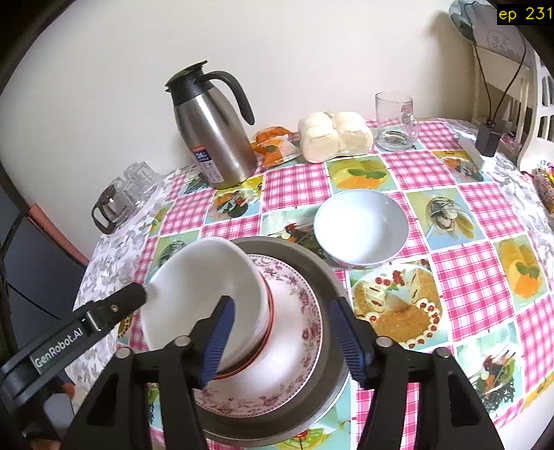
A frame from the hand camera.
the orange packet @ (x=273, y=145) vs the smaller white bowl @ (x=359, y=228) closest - The smaller white bowl
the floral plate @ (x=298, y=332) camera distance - 19.9 centimetres
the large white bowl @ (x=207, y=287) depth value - 18.7 centimetres
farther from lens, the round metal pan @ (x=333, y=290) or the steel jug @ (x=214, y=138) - The steel jug
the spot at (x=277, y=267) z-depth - 23.2 centimetres
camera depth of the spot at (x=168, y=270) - 17.2 centimetres
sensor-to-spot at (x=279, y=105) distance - 47.7 centimetres
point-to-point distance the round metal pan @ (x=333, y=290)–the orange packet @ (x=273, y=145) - 34.2 centimetres
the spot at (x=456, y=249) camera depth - 22.4 centimetres
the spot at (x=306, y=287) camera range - 20.5 centimetres
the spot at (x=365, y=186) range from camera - 33.4 centimetres
